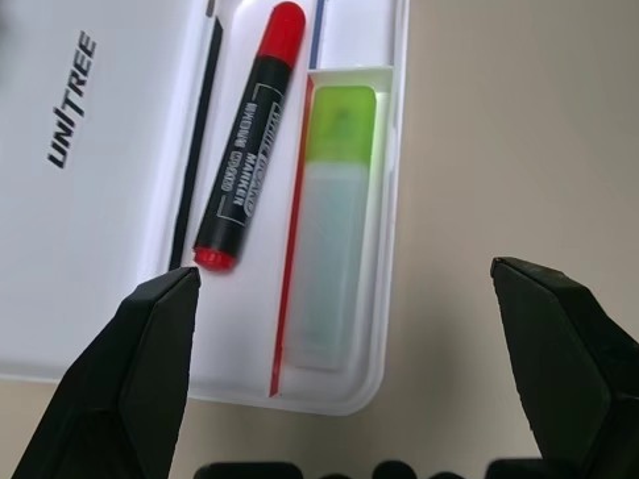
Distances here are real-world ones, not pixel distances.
1. Please determine how far apart the point at 449,438 and the point at 390,29 are.
approximately 17.2 centimeters
2. what depth is the point at 390,29 at
approximately 23.5 centimeters
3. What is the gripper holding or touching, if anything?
Nothing that can be seen
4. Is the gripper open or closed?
The gripper is open.
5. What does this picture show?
A robot gripper is above a beige surface and a white case that holds a red-capped black marker, a small container with a green top, and some thin stick-like items.
6. How far from the point at pixel 293,254 is the point at 208,384?
approximately 5.9 centimeters
